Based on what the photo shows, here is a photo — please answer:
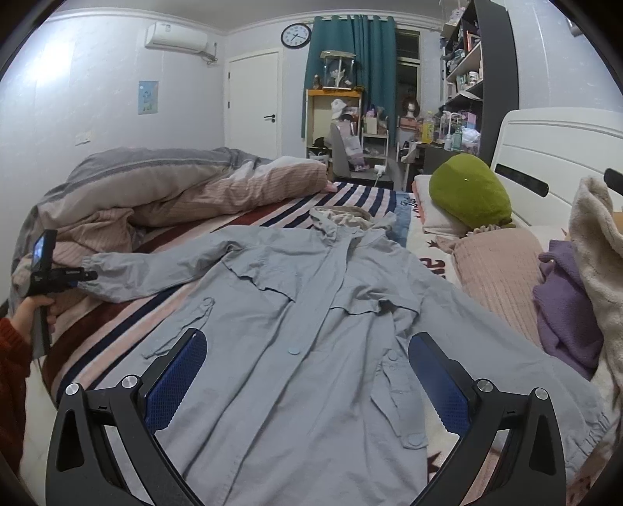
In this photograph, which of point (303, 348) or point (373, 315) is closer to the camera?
point (303, 348)

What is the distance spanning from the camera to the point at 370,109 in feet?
7.315

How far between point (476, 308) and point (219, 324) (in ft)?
1.378

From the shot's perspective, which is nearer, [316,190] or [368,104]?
[316,190]

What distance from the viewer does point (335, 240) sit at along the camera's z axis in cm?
60.5

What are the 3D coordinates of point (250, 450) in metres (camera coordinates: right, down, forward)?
(-0.056, 0.186, 0.180)

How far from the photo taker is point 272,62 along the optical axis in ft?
7.700

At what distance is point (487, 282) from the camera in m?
0.391

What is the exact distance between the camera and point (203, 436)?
18.6 cm

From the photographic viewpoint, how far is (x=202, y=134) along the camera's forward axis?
271.9 cm

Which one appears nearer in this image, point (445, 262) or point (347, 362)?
point (347, 362)

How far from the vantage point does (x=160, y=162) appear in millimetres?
543

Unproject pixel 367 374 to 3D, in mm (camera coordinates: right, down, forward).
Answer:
(81, 149, 289)

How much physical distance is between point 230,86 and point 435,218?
3482mm

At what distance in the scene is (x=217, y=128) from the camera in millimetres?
2936

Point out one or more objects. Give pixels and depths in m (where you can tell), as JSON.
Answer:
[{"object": "striped bed", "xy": [117, 343], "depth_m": 0.302}, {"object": "headboard", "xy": [553, 156]}]

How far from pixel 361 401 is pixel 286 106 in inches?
129.68

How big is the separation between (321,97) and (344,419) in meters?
2.989
